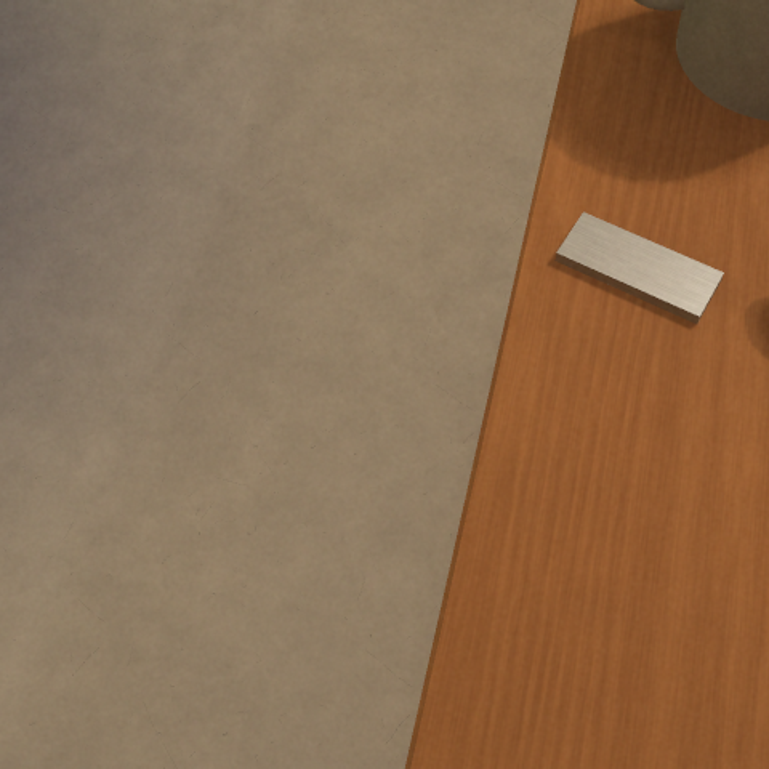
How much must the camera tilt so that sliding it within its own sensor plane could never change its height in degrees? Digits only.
31
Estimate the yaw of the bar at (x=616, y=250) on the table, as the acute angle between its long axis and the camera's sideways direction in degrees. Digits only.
31
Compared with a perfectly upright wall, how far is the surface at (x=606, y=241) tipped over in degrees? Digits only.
90
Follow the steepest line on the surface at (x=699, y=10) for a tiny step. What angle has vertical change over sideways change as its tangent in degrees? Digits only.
89
